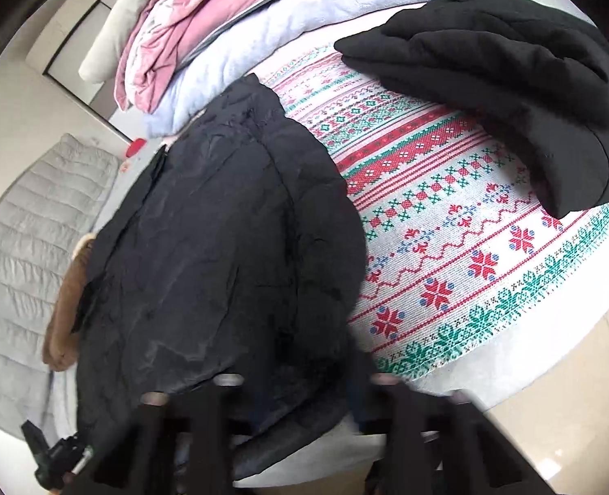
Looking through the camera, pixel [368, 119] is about 24 cm away.
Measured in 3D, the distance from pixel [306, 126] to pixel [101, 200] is 153 cm.
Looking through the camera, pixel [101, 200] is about 116 cm away.
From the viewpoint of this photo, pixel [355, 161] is 22 cm away.
